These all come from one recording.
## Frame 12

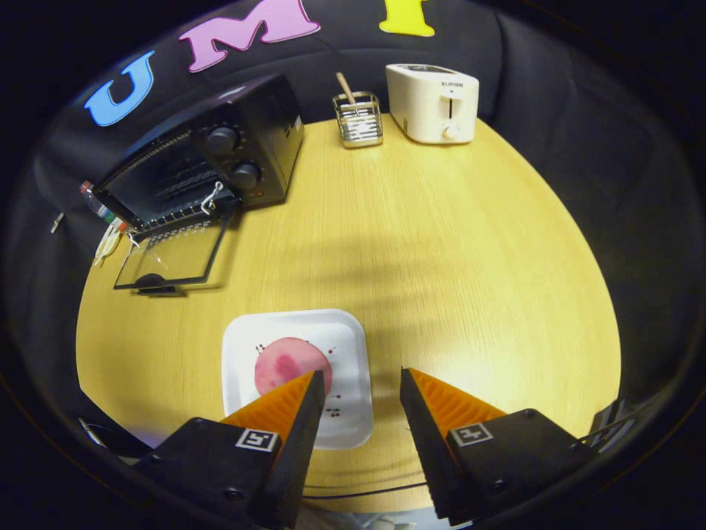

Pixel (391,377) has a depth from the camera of 19.2 cm.
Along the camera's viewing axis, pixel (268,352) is 21.3 cm out.
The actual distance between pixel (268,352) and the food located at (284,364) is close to 2.4 cm.
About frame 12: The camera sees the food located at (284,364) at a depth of 20.1 cm.
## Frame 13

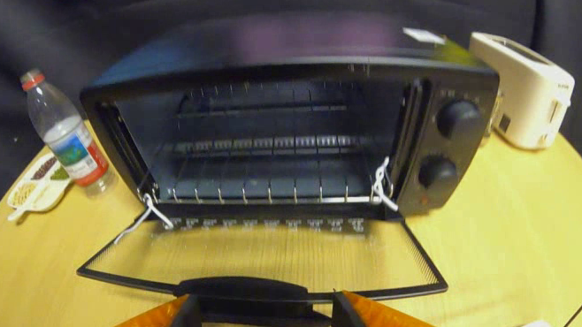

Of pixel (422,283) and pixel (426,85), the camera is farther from pixel (422,283).
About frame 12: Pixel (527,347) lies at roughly 17.8 cm from the camera.
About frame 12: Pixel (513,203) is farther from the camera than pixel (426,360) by 7.4 cm.
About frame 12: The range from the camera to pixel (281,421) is 8.3 cm.
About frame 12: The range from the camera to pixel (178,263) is 30.3 cm.
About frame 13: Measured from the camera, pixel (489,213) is 28.0 cm away.
